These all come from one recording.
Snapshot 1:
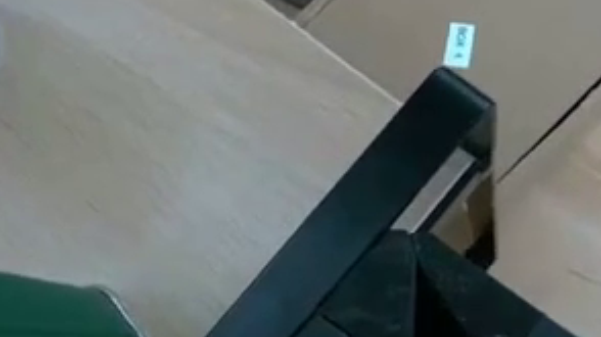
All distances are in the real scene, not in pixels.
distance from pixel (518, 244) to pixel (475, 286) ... 0.20 metres
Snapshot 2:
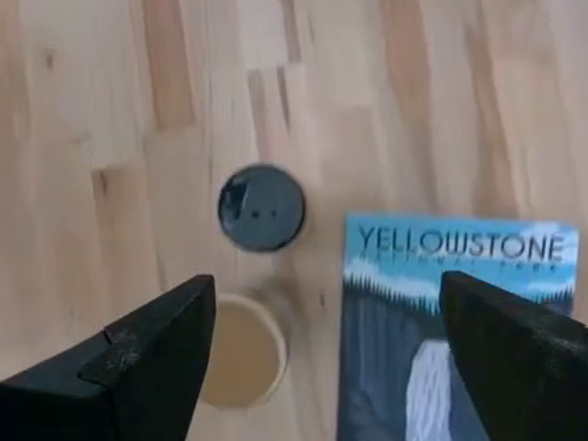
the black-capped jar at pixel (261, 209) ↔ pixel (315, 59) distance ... 0.16 metres
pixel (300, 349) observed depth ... 0.33 metres
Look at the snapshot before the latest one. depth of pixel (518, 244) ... 0.26 metres
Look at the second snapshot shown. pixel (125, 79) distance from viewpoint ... 0.35 metres
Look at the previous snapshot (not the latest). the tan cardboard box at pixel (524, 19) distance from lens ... 0.23 metres
